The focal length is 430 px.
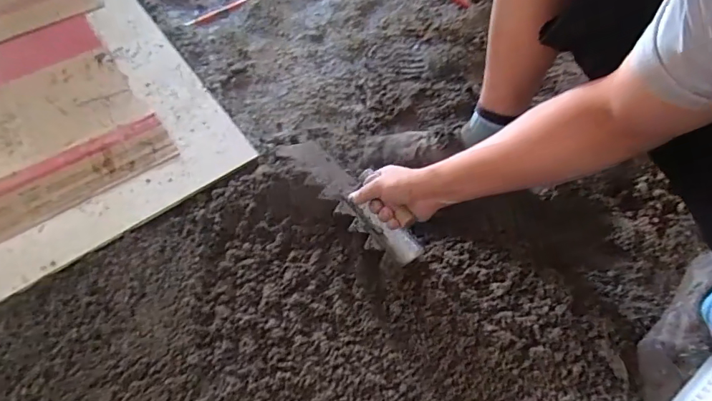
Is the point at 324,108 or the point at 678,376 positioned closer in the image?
the point at 678,376

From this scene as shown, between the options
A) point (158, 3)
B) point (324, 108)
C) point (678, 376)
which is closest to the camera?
point (678, 376)

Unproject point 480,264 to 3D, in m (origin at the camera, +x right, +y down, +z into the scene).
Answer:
(0.193, 0.099, 0.660)

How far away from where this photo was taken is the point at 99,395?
0.547 metres

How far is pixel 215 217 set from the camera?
0.678m

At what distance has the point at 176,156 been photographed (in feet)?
2.383

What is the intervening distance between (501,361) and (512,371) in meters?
0.018

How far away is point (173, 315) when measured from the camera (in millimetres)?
602

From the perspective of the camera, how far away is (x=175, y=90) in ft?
2.644

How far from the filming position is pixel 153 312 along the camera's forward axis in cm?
60.2

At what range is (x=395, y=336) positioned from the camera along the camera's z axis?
601 mm

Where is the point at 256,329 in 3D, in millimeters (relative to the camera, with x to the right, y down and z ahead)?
(-140, 180, 598)

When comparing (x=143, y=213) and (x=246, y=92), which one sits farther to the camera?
(x=246, y=92)

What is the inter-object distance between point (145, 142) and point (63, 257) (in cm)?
21.8

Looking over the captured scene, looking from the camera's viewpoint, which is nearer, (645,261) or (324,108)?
(645,261)

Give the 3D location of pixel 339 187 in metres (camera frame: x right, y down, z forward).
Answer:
(-0.027, -0.020, 0.683)

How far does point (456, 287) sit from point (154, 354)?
1.416 ft

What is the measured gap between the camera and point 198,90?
0.812m

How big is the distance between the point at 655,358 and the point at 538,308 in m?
0.162

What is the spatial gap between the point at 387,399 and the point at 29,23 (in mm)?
986

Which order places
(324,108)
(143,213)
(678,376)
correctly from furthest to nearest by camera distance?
(324,108) → (143,213) → (678,376)

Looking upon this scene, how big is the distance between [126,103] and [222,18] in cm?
33.2

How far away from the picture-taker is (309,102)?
86.9cm
